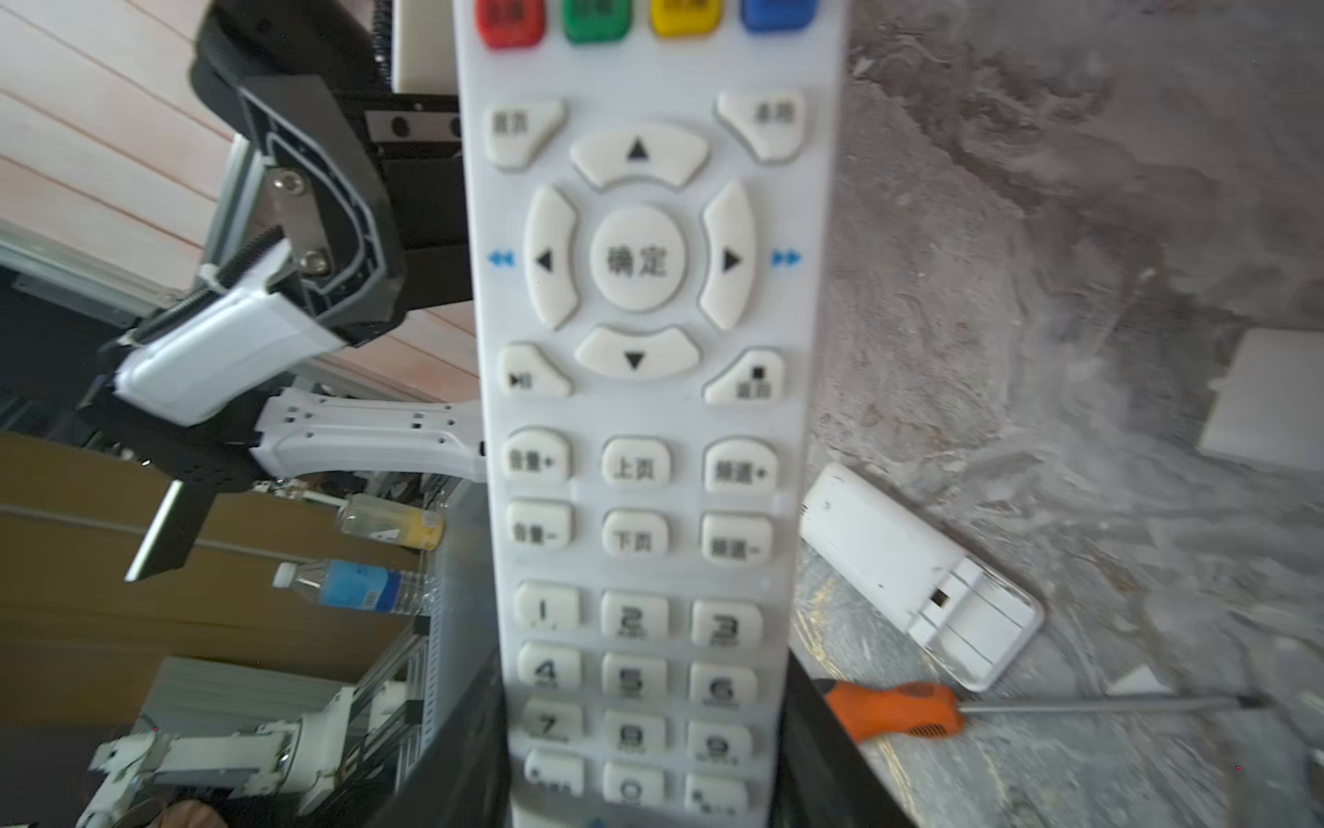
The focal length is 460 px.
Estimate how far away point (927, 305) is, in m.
0.317
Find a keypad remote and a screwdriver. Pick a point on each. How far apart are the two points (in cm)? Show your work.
Keypad remote: at (650, 116), depth: about 5.3 cm
Screwdriver: at (917, 708), depth: about 22.9 cm
Gap in the image plane: about 22.2 cm
Depth gap = 22.9 - 5.3 = 17.6 cm
Straight-line distance = sqrt(gap in the image plane^2 + depth gap^2) = sqrt(22.2^2 + 17.6^2) = 28.3 cm
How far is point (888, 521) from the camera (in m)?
0.272
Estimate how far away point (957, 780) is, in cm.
22.5
